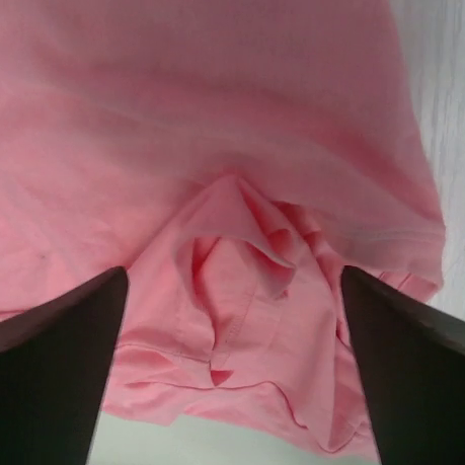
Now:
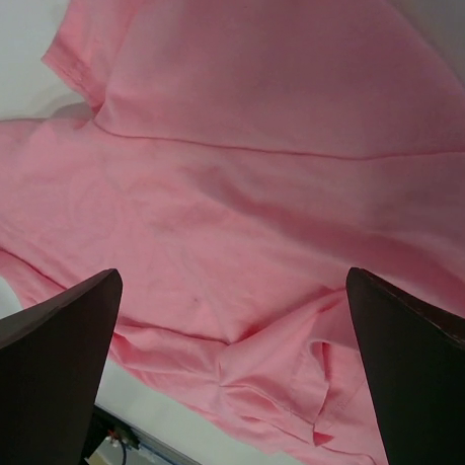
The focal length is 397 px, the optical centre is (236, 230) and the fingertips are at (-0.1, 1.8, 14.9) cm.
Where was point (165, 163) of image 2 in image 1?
out of view
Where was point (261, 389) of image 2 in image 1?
[143, 342]
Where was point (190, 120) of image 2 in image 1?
out of view
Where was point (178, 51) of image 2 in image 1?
out of view
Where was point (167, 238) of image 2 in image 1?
out of view
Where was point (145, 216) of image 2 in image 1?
out of view
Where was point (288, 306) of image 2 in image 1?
[156, 226]
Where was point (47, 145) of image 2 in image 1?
out of view
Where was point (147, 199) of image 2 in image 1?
out of view
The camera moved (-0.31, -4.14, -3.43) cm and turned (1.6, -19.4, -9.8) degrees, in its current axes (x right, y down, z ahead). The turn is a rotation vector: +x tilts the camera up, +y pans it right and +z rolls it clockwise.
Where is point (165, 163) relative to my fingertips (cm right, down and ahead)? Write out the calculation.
Match in image 1: out of view, so can't triangulate
Estimated depth ≈ 20.9 cm
Right of the camera = (x - centre x) × depth / focal length = (165 - 236) × 20.9 / 397 = -3.7 cm
Down from the camera = (y - centre y) × depth / focal length = (163 - 230) × 20.9 / 397 = -3.5 cm
From the fingertips = (right, down, depth) - fingertips = (-3.7, -3.5, 20.9) - (-0.1, 1.8, 14.9) = (-3.6, -5.3, 6.0) cm
If I closed now, would that point be between the fingertips? no
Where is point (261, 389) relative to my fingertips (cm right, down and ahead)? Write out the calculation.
Match in image 1: (143, 342)
Lens distortion: small
With the camera's turn undone = (143, 342) rotated by (-1.6, 19.4, 9.8) degrees = (260, 345)
Shift in y = 345 - 389 = -44 px
Pixels from centre = 345 - 230 = 115 px
Depth = (focal length × move down - pixels from centre × move ahead) / shift = (397 × (-4.14) - 115 × (-3.43)) / (-44) = (-1643.58 - (-394.45)) / (-44) = -1249.13 / (-44) = 28.4 cm
Right of the camera = (x - centre x) × depth / focal length = (261 - 236) × 28.4 / 397 = 1.8 cm
Down from the camera = (y - centre y) × depth / focal length = (389 - 230) × 28.4 / 397 = 11.4 cm
From the fingertips = (right, down, depth) - fingertips = (1.8, 11.4, 28.4) - (-0.1, 1.8, 14.9) = (1.9, 9.6, 13.5) cm
If I closed now, would that point be between the fingertips? no
